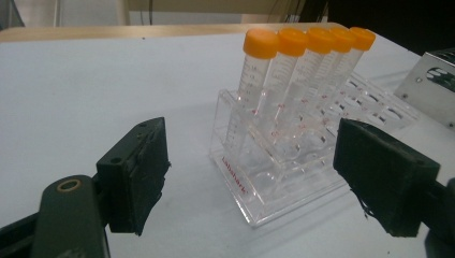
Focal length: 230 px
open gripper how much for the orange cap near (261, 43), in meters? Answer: 0.020
